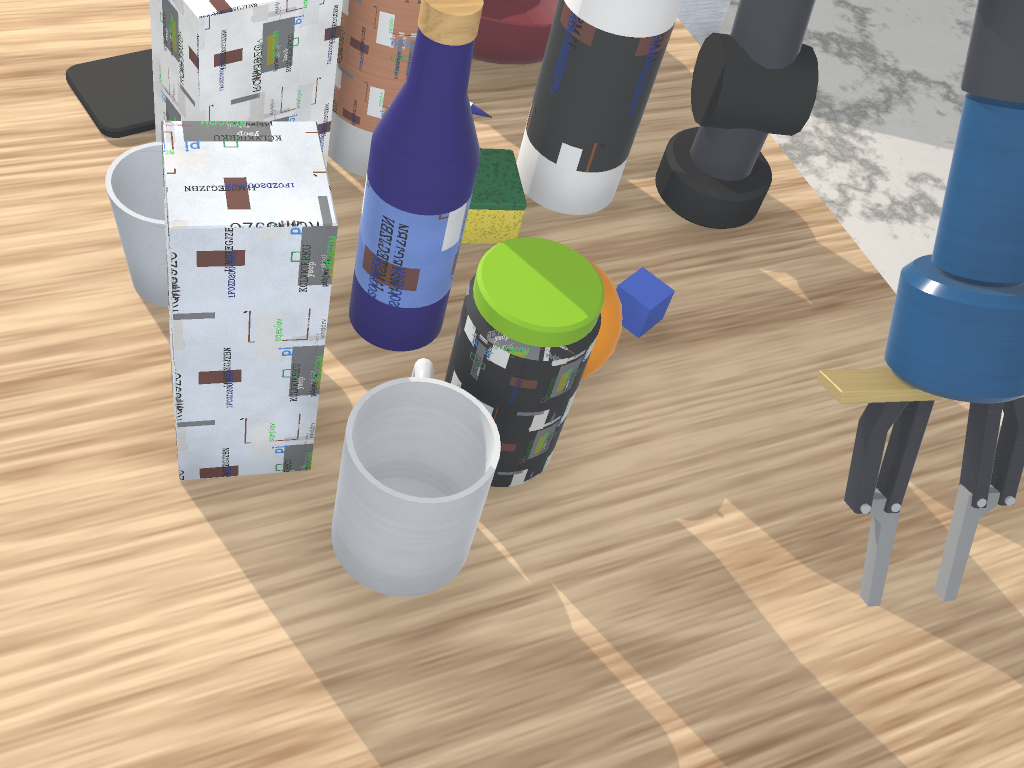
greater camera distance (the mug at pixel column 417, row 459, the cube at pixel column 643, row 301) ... cube
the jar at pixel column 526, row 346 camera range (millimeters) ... 577
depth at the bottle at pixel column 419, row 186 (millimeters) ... 618
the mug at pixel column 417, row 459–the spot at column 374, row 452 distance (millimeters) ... 28
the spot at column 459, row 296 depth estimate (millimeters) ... 761
